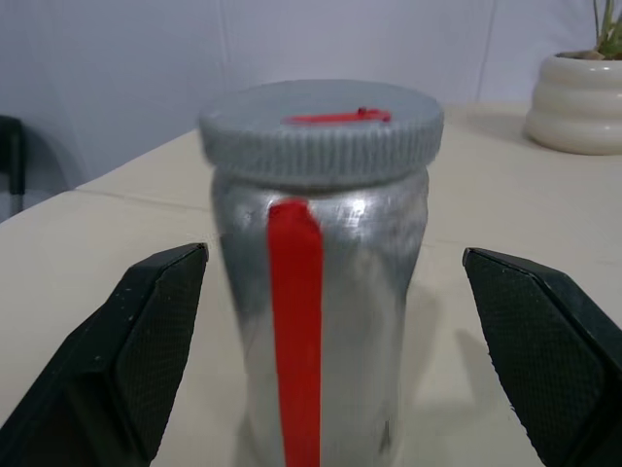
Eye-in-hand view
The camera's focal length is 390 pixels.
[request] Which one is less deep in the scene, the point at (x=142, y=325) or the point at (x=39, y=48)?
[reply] the point at (x=142, y=325)
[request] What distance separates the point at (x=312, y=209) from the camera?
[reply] 68 mm
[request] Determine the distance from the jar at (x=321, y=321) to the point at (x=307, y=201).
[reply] 25 mm
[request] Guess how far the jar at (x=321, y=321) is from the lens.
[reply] 78 mm
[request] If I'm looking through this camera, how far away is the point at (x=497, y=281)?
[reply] 87 mm
